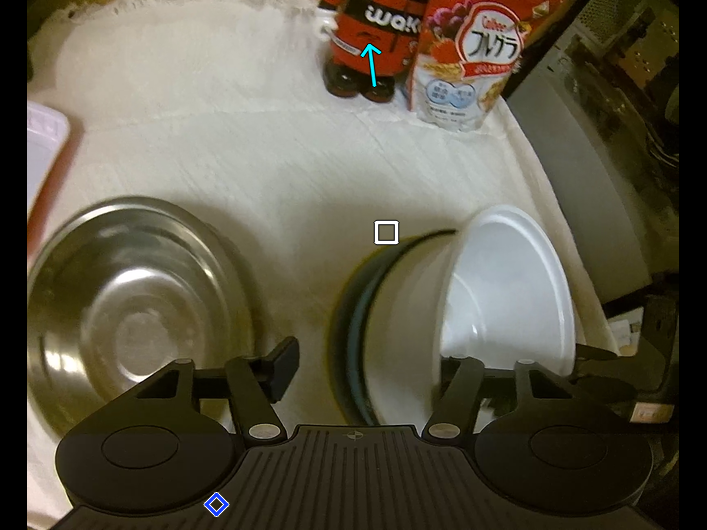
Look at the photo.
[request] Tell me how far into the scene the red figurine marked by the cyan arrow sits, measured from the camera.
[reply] 0.25 metres
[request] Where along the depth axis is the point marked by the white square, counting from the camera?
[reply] 0.27 metres
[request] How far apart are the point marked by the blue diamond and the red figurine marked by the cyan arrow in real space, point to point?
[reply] 0.34 metres
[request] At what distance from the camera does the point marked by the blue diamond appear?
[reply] 0.04 metres
